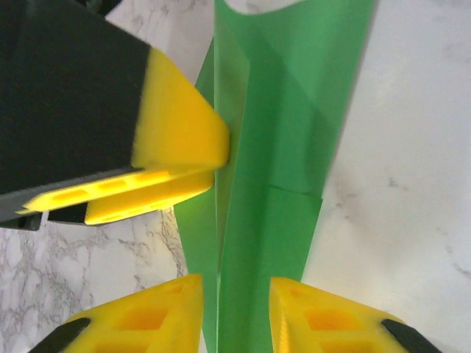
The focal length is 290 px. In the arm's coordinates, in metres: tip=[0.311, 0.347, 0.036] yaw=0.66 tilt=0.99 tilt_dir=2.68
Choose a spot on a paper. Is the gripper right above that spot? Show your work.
Paper: at (287, 132)
Going straight down, the gripper lands at: (269, 293)
Offset right in the picture ≈ 0.014 m
Offset up in the picture ≈ 0.065 m
Picture right, in the arm's axes = (cos(yaw), sin(yaw)) = (cos(0.66), sin(0.66)) = (0.790, 0.613)
Picture up, in the arm's axes = (-sin(yaw), cos(yaw)) = (-0.613, 0.790)
Move = offset right × picture right + offset up × picture up = 0.014 × (0.790, 0.613) + 0.065 × (-0.613, 0.790) = (-0.029, 0.060) m
Goal = tip + move = (0.311, 0.347) + (-0.029, 0.060) = (0.282, 0.407) m
Distance to move = √((-0.029)² + 0.060²) = 0.067 m
Lined up (within 0.02 m)? 0.067 ≥ 0.02, so no
